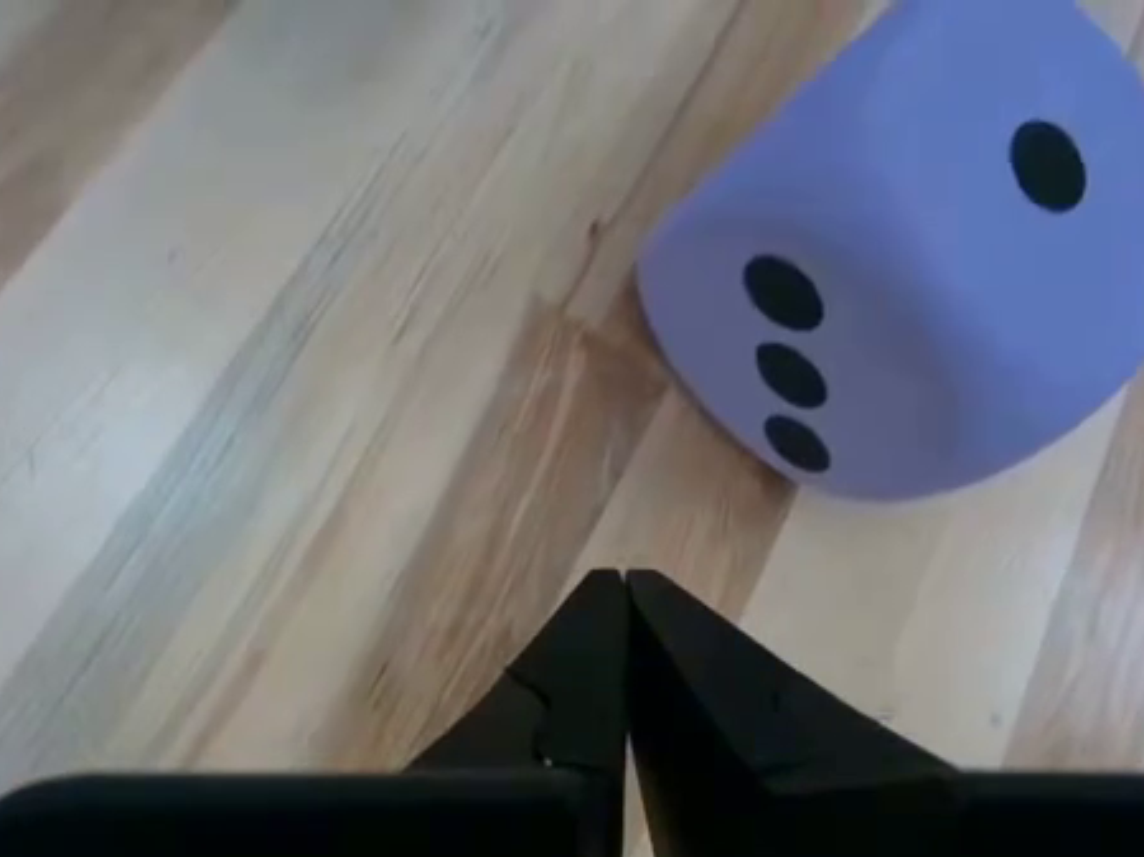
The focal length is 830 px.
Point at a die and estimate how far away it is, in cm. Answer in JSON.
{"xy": [921, 268], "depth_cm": 12.8}
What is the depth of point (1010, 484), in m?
0.233
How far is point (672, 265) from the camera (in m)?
0.165
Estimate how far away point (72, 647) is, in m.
0.156
